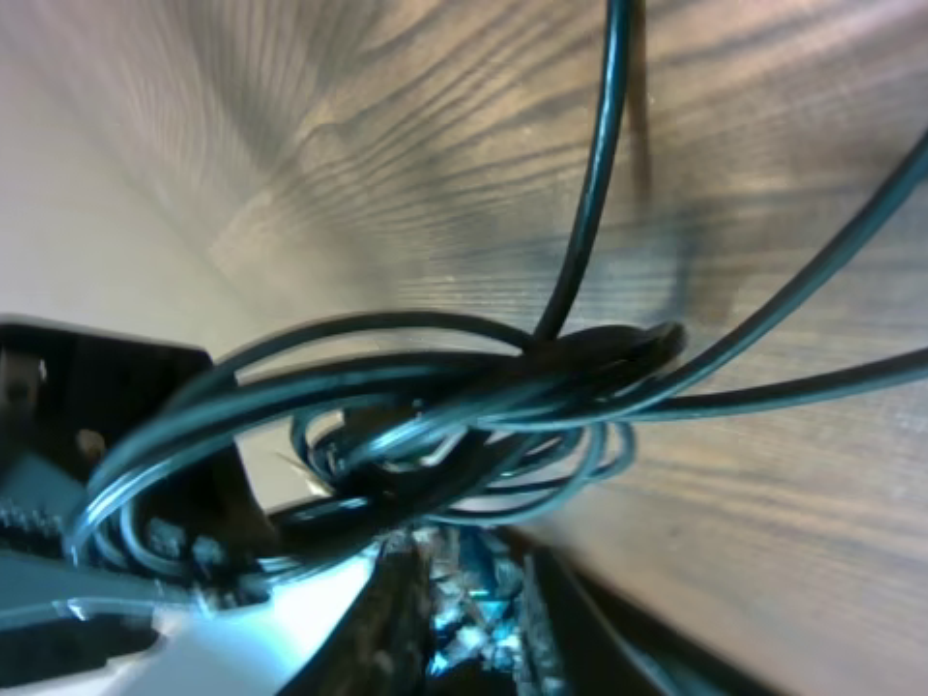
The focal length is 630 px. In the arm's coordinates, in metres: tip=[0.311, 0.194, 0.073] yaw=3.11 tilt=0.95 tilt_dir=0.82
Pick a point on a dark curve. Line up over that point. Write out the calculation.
Dark curve: pixel (497, 412)
Where the gripper would land: (777, 245)
Gap right in the image ≈ -0.021 m
Gap up in the image ≈ -0.015 m
Image right, in the arm's axes = (cos(yaw), sin(yaw)) = (cos(3.11), sin(3.11)) = (-1.000, 0.032)
Image up, in the arm's axes = (-sin(yaw), cos(yaw)) = (-0.032, -1.000)
Move = gap right × image right + gap up × image up = -0.021 × (-1.000, 0.032) + (-0.015) × (-0.032, -1.000) = (0.021, 0.014) m
Target = tip + move = (0.311, 0.194) + (0.021, 0.014) = (0.332, 0.208) m
Distance to move = √(0.021² + 0.014²) = 0.025 m
Lined up to begin with (within 0.02 m)? 0.025 ≥ 0.02, so no
